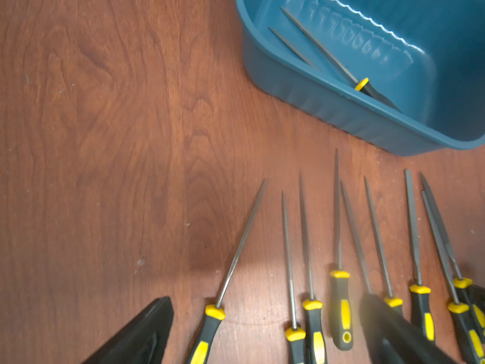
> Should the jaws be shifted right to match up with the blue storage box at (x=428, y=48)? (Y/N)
Y.
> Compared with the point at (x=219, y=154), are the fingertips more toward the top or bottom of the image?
Bottom.
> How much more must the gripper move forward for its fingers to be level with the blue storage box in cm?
22cm.
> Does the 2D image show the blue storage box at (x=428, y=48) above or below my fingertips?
Above.
